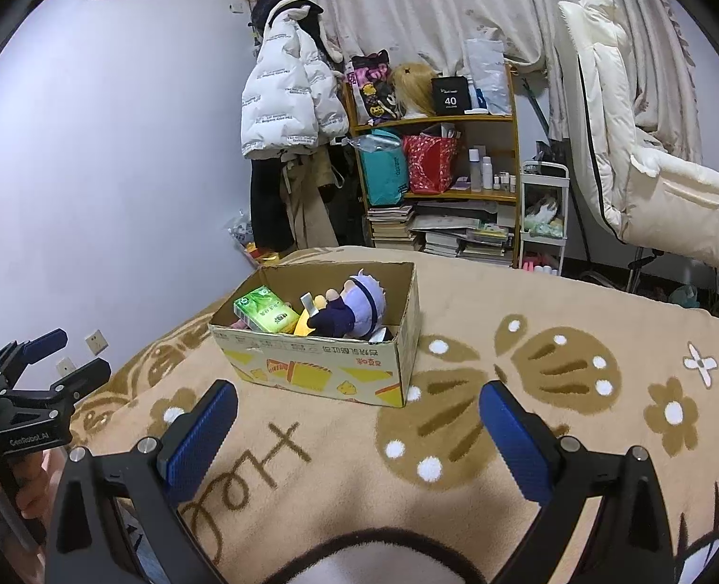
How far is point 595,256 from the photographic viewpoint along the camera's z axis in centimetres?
107.8

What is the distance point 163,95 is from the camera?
2.894 feet

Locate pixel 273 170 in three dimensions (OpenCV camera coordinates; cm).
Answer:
(-37.7, -53.7, 116.5)

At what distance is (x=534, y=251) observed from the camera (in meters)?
1.120

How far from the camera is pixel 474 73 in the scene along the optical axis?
0.820 m

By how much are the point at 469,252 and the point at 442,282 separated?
768 millimetres

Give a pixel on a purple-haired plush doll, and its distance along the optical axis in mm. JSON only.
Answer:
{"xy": [360, 305], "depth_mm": 305}

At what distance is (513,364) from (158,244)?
1.360 metres

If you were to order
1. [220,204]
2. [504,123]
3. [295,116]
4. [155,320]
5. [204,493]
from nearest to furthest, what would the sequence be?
1. [204,493]
2. [295,116]
3. [504,123]
4. [155,320]
5. [220,204]

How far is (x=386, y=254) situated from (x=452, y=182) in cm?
67.8

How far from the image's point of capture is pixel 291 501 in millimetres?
232

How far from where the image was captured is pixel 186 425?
0.072 m

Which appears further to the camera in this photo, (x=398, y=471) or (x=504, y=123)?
(x=504, y=123)

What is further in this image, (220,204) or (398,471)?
(220,204)

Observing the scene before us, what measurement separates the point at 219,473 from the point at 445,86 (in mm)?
1285

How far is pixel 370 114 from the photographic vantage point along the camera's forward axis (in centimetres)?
106.5

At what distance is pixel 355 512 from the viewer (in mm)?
217

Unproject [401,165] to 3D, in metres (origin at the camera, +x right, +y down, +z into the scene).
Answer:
(0.173, -0.527, 1.122)
